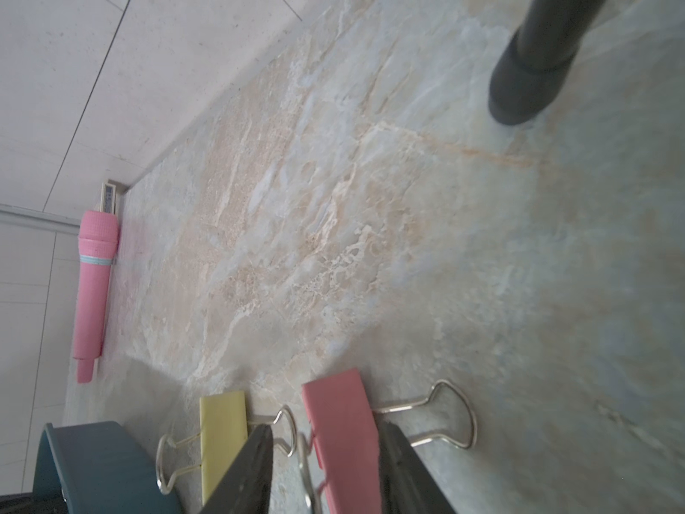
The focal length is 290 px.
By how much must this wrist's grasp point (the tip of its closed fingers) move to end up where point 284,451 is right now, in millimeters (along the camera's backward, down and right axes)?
(-53, 40, -25)

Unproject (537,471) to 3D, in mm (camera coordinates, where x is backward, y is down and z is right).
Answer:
(-83, 57, 56)

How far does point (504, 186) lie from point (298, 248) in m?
0.101

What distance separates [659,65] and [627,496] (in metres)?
0.101

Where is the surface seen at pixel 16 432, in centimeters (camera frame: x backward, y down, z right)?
(-55.5, 35.1, -70.0)

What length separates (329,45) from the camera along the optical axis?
0.546 ft

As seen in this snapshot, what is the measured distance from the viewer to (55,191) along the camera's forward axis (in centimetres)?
50.5

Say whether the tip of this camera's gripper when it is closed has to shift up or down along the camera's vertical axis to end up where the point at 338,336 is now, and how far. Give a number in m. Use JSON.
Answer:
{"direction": "up", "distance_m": 0.020}

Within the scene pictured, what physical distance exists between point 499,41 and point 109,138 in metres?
0.437

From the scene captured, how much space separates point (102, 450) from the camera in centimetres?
24.1

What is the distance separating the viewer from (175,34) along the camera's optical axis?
23.1 centimetres

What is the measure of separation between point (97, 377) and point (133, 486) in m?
0.295

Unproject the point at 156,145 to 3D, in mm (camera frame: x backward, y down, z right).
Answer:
(-371, -135, -246)

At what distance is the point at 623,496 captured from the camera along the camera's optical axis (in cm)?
7.3

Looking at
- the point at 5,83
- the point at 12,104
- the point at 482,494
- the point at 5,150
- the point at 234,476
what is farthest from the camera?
the point at 5,150

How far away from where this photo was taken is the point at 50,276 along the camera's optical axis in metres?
0.629

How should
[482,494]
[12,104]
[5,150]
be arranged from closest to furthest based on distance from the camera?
[482,494]
[12,104]
[5,150]

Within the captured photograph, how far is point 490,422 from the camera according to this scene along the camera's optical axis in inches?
3.62

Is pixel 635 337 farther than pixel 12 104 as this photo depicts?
No

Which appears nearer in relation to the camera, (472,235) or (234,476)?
(234,476)

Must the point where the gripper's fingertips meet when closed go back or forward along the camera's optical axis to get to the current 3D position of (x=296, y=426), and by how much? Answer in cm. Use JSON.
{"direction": "forward", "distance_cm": 5.1}

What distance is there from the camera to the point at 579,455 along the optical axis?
0.078m

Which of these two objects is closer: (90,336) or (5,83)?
(5,83)

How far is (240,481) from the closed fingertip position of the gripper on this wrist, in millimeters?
34

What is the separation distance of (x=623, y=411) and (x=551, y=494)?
2.9 cm

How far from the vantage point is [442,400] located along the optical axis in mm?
102

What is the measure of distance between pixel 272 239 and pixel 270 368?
0.236 ft
